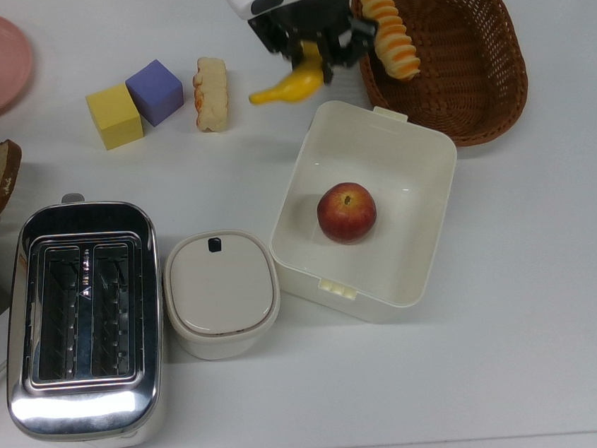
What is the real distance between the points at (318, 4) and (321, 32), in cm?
6.1
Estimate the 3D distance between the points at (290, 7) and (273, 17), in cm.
6.3
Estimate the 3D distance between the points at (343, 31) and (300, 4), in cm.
7.6
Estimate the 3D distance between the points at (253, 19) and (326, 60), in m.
0.092
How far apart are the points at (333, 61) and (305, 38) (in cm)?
4.4
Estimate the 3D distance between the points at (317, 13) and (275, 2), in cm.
5.8
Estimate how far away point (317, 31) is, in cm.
64.0
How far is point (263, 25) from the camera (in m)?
0.675
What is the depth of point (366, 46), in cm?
64.7
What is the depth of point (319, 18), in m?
0.599
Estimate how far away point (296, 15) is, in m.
0.601
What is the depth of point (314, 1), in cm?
57.7
